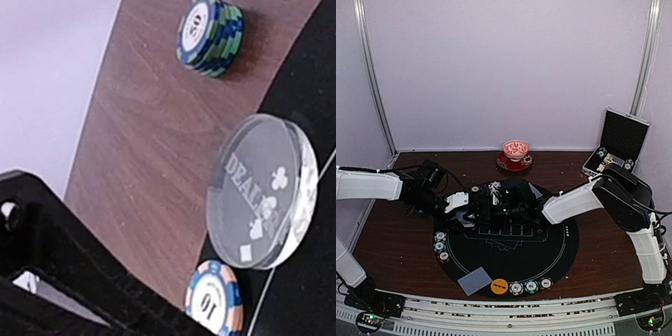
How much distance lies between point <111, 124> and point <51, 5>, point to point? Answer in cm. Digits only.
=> 18.0
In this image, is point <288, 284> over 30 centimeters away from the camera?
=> No
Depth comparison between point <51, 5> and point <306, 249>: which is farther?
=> point <51, 5>
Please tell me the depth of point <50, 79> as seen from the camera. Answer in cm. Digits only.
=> 52.2
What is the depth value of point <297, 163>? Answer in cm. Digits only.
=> 16.8
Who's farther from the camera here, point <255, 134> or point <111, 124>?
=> point <111, 124>
